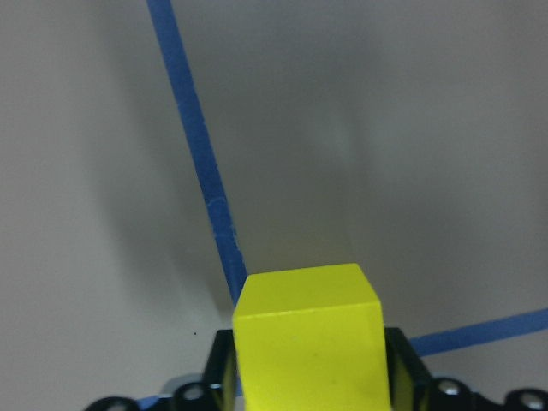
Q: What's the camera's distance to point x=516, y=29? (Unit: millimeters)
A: 164 millimeters
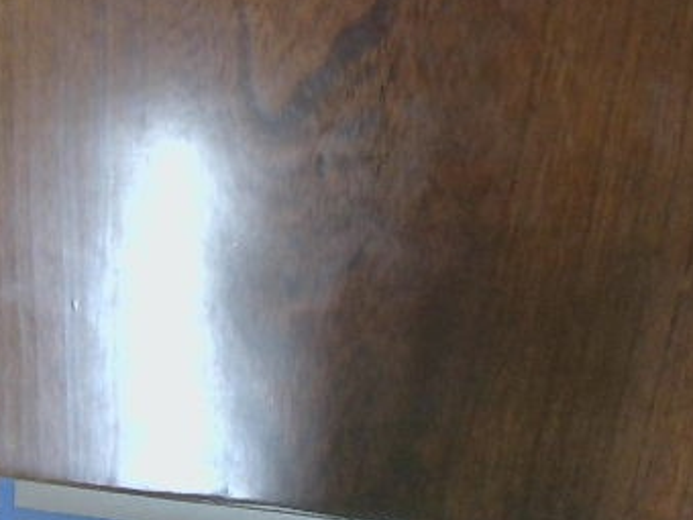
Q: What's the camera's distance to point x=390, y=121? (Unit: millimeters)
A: 265 millimeters
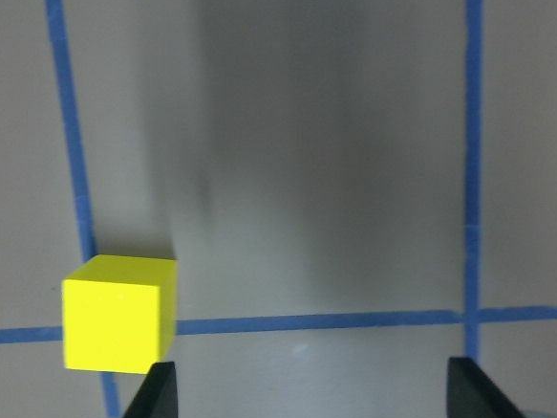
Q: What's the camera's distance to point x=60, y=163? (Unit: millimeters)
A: 271 millimeters
